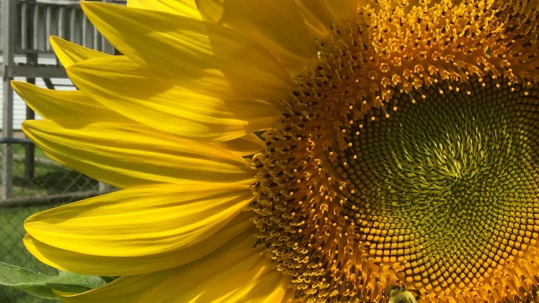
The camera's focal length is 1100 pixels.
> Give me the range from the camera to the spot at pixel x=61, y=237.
29.6 cm
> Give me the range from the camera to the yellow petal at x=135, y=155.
29.9 cm
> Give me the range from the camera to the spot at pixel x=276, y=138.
32.1 cm
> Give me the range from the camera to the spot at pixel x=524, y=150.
35.8 cm
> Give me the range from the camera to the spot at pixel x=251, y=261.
32.9 cm
